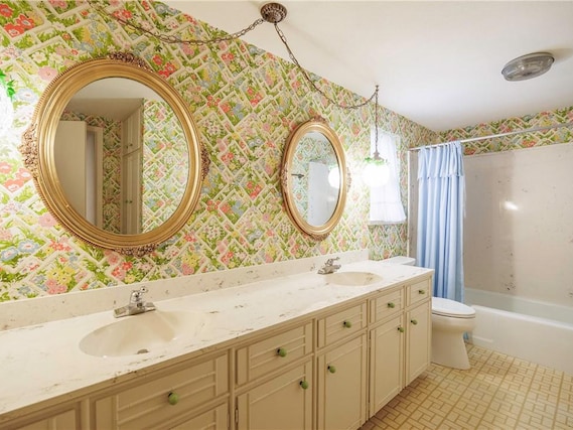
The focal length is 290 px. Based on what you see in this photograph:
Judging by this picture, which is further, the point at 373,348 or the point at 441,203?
the point at 441,203

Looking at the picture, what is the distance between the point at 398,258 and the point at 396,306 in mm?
1247

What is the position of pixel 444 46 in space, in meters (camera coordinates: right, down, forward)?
(0.97, -1.04, 1.78)

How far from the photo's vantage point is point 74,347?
0.93 m

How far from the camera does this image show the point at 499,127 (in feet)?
10.8

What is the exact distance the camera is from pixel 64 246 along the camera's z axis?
1.15m

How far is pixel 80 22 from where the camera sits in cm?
118

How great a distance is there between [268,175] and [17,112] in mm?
1203

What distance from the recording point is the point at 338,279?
2.05m

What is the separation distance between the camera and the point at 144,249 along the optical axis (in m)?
1.34

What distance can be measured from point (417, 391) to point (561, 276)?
6.98 ft

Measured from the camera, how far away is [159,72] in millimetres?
1398

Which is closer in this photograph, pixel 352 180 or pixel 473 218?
pixel 352 180

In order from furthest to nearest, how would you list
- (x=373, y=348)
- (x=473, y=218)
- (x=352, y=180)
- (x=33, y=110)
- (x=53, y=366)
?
(x=473, y=218), (x=352, y=180), (x=373, y=348), (x=33, y=110), (x=53, y=366)

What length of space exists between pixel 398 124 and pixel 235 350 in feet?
9.35

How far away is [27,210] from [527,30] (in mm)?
2617

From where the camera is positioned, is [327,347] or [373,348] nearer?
[327,347]

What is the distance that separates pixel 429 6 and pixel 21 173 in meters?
1.97

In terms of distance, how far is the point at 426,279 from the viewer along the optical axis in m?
2.17

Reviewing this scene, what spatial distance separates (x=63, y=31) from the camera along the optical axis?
3.77 ft

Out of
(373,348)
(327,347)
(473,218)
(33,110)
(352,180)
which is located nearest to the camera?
(33,110)

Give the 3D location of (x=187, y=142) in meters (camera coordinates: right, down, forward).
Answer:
(-0.51, -0.37, 1.47)

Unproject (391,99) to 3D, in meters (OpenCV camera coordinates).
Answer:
(0.96, -1.06, 2.64)
